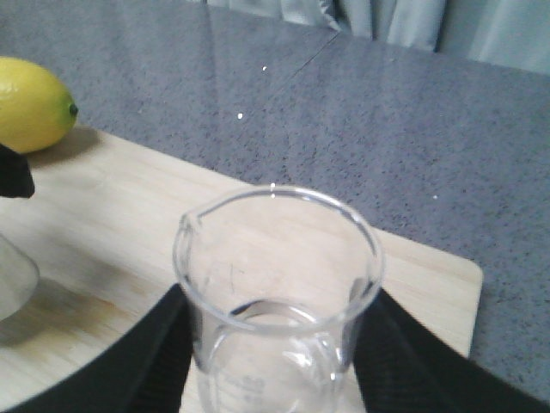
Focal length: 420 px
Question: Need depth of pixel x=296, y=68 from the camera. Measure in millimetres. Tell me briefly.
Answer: Roughly 465 mm from the viewpoint.

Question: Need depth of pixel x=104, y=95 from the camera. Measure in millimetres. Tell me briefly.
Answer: Roughly 409 mm from the viewpoint.

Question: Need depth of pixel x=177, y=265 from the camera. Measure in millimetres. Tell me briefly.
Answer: Roughly 100 mm from the viewpoint.

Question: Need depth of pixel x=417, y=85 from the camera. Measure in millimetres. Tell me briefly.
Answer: Roughly 440 mm from the viewpoint.

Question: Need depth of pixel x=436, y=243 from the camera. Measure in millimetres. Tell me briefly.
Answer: Roughly 276 mm from the viewpoint.

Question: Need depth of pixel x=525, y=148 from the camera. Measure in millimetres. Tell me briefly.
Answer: Roughly 361 mm from the viewpoint.

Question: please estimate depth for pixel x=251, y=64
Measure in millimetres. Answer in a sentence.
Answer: I'd estimate 470 mm.

